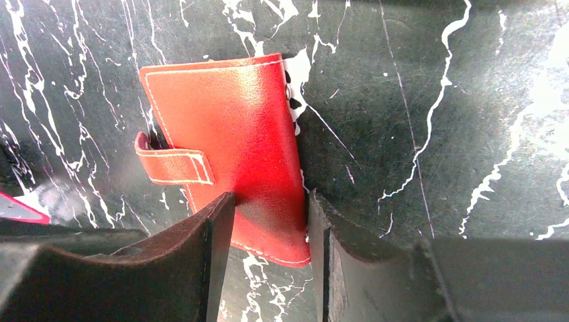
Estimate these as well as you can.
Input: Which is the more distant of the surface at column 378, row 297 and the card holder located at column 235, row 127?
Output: card holder located at column 235, row 127
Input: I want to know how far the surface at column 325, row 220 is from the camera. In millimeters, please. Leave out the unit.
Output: 100
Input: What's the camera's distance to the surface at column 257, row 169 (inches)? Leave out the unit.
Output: 5.3
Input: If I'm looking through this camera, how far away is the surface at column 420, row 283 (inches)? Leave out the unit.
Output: 1.5
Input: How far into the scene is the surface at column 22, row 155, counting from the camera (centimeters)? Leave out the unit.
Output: 32.2
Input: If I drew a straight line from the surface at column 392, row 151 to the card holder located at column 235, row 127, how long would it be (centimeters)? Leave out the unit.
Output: 6.7
